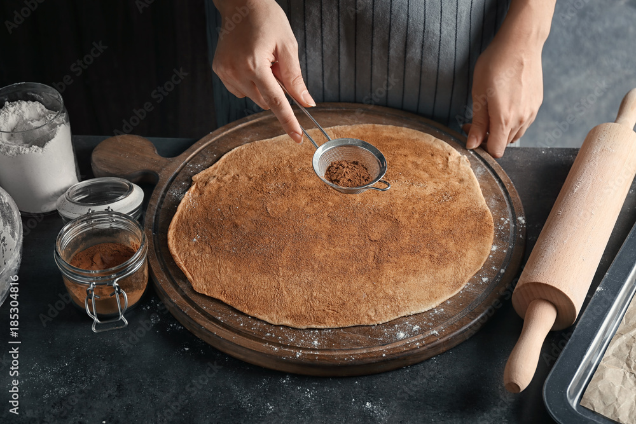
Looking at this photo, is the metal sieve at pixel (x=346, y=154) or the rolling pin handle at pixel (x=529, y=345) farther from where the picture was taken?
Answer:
metal sieve
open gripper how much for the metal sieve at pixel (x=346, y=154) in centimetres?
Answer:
6.0
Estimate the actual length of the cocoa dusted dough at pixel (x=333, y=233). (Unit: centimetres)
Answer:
33.7
